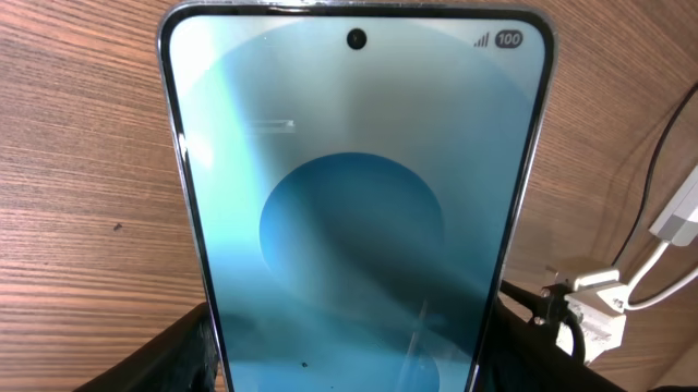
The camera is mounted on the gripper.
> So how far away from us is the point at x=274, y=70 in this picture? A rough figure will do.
About 0.06 metres.
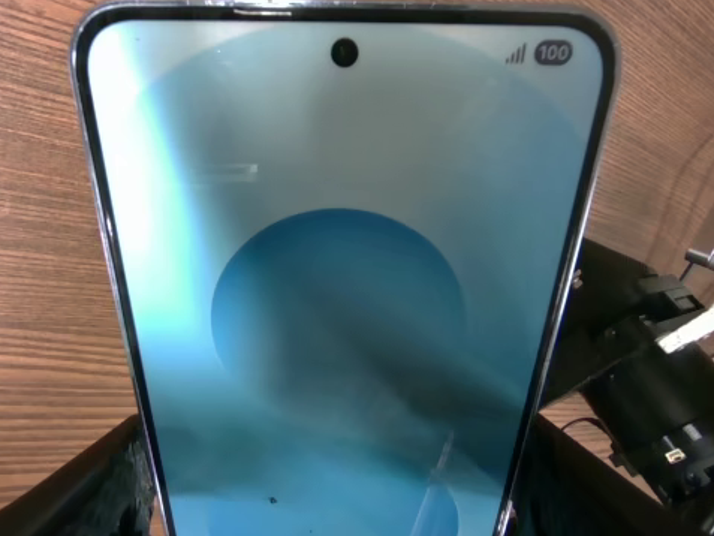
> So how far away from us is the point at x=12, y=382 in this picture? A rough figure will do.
About 0.22 metres.
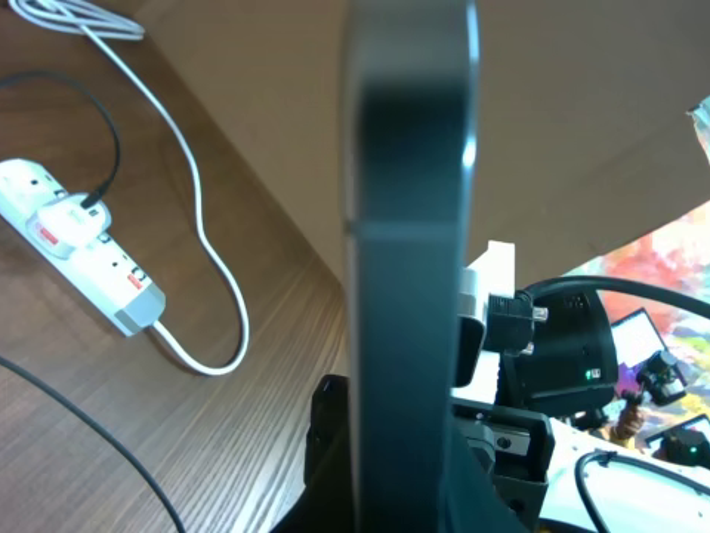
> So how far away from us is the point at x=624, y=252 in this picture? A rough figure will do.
About 2.09 metres.
